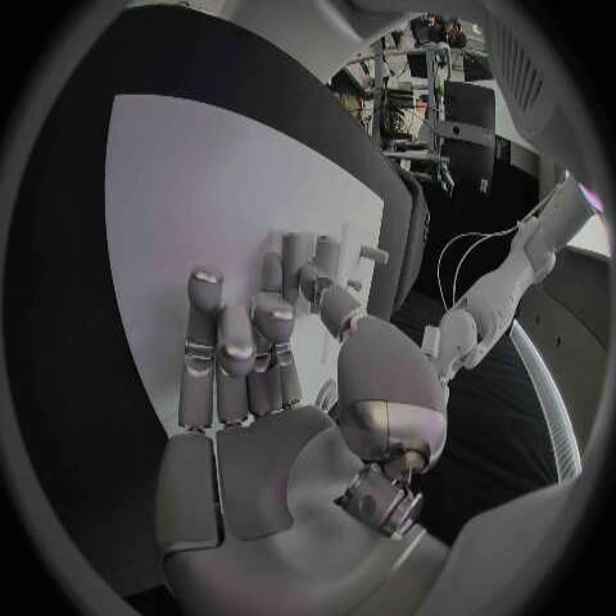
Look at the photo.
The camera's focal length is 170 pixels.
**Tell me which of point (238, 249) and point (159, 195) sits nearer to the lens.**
point (159, 195)

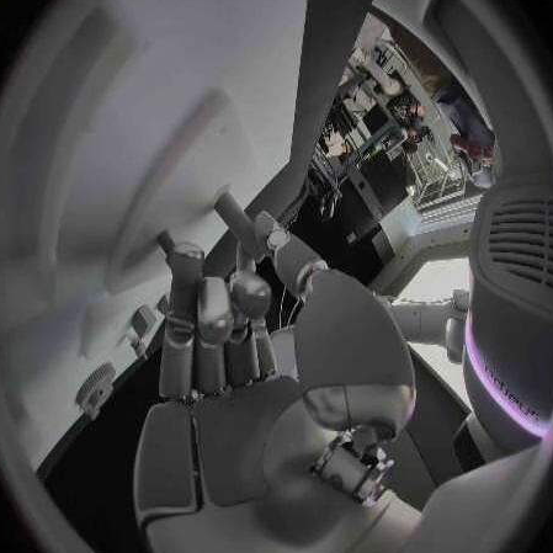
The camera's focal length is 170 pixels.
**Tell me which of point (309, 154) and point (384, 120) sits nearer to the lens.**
point (309, 154)

